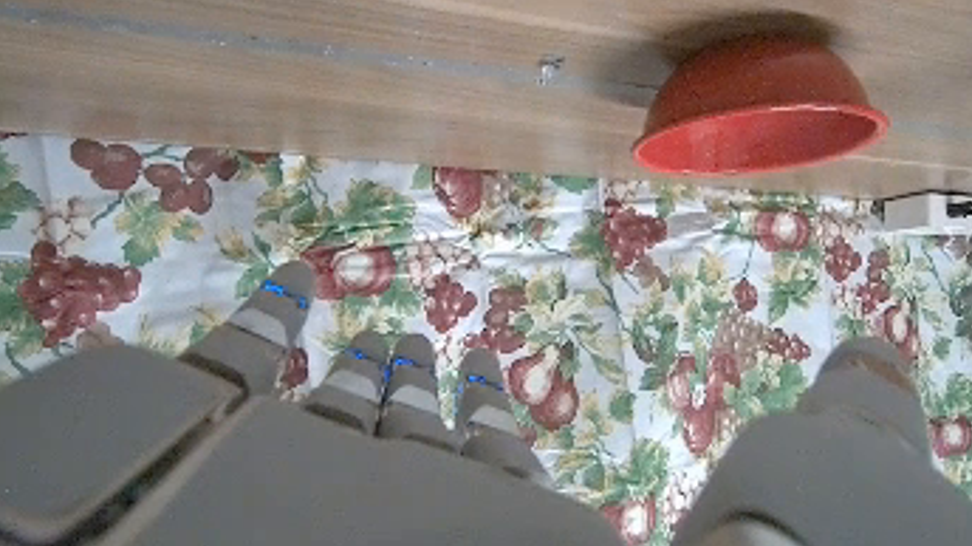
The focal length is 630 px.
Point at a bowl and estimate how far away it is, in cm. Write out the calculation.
Pixel: (784, 94)
Edges: (654, 106), (868, 106)
Apparent span = 868 - 654 = 214 px
Physical span ≈ 12.2 cm
Depth = focal length · physical span / apparent span = 630 · 12.2 / 214 = 35.9 cm
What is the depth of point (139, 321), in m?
0.587
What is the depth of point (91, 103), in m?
0.485
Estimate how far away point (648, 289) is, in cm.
75.8
